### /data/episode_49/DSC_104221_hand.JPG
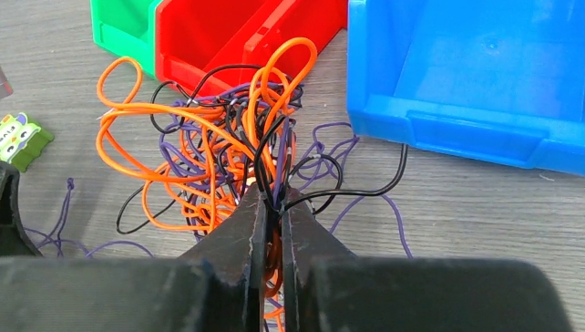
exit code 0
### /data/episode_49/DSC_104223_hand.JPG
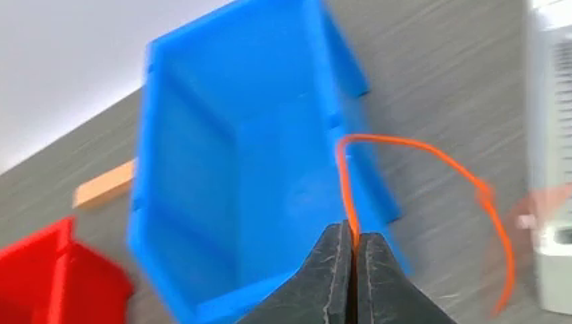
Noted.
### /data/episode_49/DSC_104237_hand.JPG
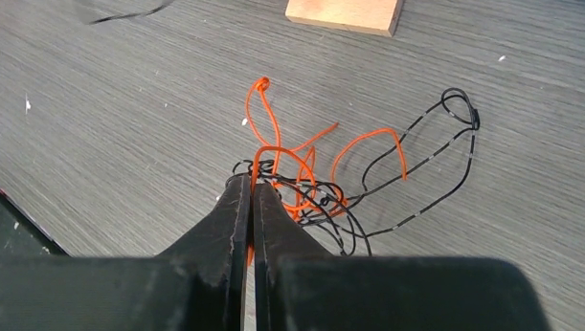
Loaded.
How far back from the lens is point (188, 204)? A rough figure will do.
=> The distance from the camera to point (188, 204) is 33cm.
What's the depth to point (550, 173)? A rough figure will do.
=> Point (550, 173) sits 23cm from the camera.
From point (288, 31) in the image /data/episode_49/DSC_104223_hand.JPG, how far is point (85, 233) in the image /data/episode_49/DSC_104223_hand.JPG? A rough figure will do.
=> distance from point (288, 31) in the image /data/episode_49/DSC_104223_hand.JPG to point (85, 233) in the image /data/episode_49/DSC_104223_hand.JPG is roughly 28cm
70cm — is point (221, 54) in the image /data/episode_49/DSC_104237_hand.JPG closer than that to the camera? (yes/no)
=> Yes.
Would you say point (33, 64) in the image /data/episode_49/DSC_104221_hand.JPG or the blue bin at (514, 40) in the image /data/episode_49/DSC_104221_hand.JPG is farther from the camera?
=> Seen from the camera, of point (33, 64) in the image /data/episode_49/DSC_104221_hand.JPG and the blue bin at (514, 40) in the image /data/episode_49/DSC_104221_hand.JPG the further one is point (33, 64) in the image /data/episode_49/DSC_104221_hand.JPG.
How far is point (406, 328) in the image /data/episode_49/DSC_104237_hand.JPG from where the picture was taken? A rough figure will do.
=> In camera coordinates, point (406, 328) in the image /data/episode_49/DSC_104237_hand.JPG has a depth of 3cm.
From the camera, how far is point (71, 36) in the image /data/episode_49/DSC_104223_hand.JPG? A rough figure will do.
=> Relative to the camera, point (71, 36) in the image /data/episode_49/DSC_104223_hand.JPG sits at a depth of 66cm.
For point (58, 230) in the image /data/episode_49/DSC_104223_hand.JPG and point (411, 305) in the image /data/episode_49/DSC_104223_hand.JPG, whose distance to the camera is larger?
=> For point (58, 230) in the image /data/episode_49/DSC_104223_hand.JPG versus point (411, 305) in the image /data/episode_49/DSC_104223_hand.JPG, the deeper object is point (58, 230) in the image /data/episode_49/DSC_104223_hand.JPG.
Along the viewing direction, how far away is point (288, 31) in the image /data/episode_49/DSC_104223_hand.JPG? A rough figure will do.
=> Point (288, 31) in the image /data/episode_49/DSC_104223_hand.JPG has a depth from the camera of 49cm.
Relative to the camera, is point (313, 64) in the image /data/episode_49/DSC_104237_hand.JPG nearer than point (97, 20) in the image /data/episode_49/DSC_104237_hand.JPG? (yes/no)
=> Yes.
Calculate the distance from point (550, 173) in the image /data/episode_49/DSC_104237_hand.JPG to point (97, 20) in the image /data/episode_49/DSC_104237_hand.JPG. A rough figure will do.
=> Measured in 3D, the distance from point (550, 173) in the image /data/episode_49/DSC_104237_hand.JPG to point (97, 20) in the image /data/episode_49/DSC_104237_hand.JPG is 39cm.
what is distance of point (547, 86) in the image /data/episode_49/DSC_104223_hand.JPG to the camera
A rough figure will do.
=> From where the picture was taken, point (547, 86) in the image /data/episode_49/DSC_104223_hand.JPG is about 22cm away.
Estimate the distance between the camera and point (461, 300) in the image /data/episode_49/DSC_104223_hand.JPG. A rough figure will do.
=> By my estimate, point (461, 300) in the image /data/episode_49/DSC_104223_hand.JPG is 36cm from the camera.
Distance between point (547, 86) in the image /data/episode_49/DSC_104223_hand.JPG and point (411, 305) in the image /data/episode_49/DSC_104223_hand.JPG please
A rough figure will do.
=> The direct distance between point (547, 86) in the image /data/episode_49/DSC_104223_hand.JPG and point (411, 305) in the image /data/episode_49/DSC_104223_hand.JPG works out to 16cm.
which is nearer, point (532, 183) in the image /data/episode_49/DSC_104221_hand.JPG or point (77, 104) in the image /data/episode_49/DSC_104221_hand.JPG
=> In the comparison between point (532, 183) in the image /data/episode_49/DSC_104221_hand.JPG and point (77, 104) in the image /data/episode_49/DSC_104221_hand.JPG, the closer to the camera is point (532, 183) in the image /data/episode_49/DSC_104221_hand.JPG.
